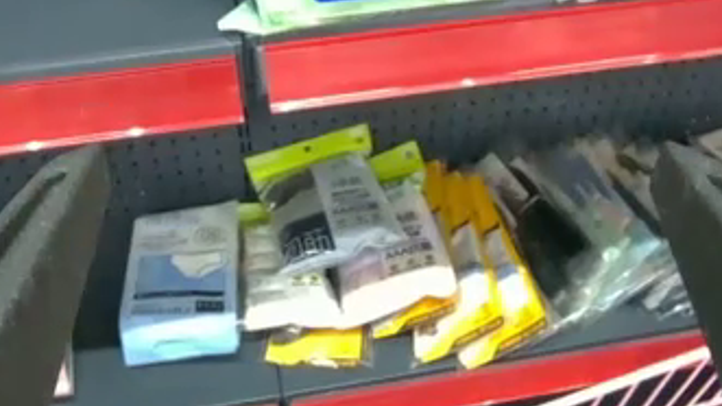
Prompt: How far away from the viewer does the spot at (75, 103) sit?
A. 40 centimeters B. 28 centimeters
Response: A

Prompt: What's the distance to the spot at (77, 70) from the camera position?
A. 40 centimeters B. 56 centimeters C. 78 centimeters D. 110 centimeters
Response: A

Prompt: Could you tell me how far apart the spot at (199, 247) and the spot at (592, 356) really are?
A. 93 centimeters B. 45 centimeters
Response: B

